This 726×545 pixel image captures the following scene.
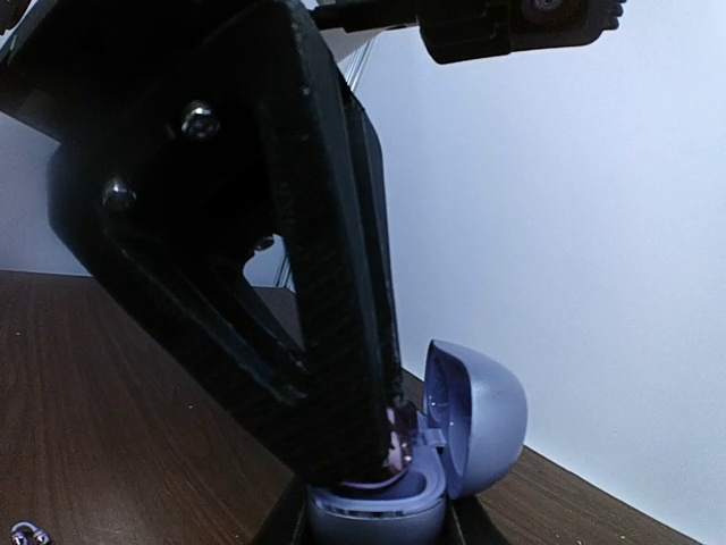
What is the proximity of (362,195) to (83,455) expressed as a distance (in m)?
0.339

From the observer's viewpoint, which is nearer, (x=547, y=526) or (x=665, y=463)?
(x=547, y=526)

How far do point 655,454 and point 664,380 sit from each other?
0.117 metres

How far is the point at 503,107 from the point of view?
636 mm

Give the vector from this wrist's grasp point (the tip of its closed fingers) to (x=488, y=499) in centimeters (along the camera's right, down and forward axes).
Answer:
(14.0, 21.5, 29.1)

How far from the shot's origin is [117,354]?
400 mm

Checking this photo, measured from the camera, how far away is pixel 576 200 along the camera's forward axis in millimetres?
548

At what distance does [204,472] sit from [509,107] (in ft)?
2.335

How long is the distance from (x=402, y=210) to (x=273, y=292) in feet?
1.115

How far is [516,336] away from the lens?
597 mm

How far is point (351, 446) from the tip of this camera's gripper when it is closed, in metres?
0.048

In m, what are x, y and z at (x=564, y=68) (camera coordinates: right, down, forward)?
(0.348, -0.357, 0.558)

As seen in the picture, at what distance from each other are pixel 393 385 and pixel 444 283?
2.103 feet

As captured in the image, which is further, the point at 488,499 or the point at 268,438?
the point at 488,499

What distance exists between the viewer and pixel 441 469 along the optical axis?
0.071 metres

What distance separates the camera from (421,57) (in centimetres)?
75.7

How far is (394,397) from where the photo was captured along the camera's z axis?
6.7 centimetres

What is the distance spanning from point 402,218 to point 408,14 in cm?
69.5

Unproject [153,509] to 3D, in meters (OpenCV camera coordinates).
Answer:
(-0.169, 0.189, 0.230)

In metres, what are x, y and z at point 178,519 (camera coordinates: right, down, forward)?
(-0.149, 0.196, 0.233)

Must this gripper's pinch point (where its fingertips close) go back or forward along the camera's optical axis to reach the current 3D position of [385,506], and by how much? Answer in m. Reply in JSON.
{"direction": "back", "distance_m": 0.040}

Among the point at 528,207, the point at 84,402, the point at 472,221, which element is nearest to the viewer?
the point at 84,402

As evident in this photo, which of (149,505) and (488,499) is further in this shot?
(488,499)

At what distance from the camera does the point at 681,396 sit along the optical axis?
0.415m

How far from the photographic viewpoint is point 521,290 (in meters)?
0.600

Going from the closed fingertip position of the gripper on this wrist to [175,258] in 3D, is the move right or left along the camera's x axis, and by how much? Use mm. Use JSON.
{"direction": "left", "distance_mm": 40}

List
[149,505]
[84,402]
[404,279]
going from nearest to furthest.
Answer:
[149,505] → [84,402] → [404,279]
